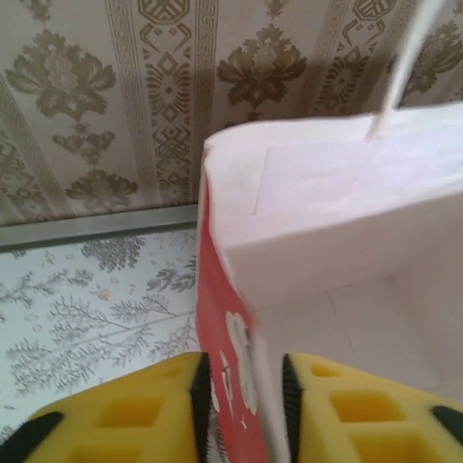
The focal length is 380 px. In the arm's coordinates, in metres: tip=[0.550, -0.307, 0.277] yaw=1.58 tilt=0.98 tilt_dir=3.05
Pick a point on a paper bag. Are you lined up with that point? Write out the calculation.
Paper bag: at (362, 223)
Going straight down, the gripper lands at: (202, 424)
Offset right in the picture ≈ 0.086 m
Offset up in the picture ≈ 0.102 m
Picture right, in the arm's axes = (cos(yaw), sin(yaw)) = (cos(1.58), sin(1.58)) = (-0.009, 1.000)
Picture up, in the arm's axes = (-sin(yaw), cos(yaw)) = (-1.000, -0.009)
Move = offset right × picture right + offset up × picture up = 0.086 × (-0.009, 1.000) + 0.102 × (-1.000, -0.009) = (-0.103, 0.085) m
New position = tip + move = (0.550, -0.307) + (-0.103, 0.085) = (0.447, -0.222) m
Length of the move = √((-0.103)² + 0.085²) = 0.134 m
Lined up (within 0.02 m)? 0.134 ≥ 0.02, so no
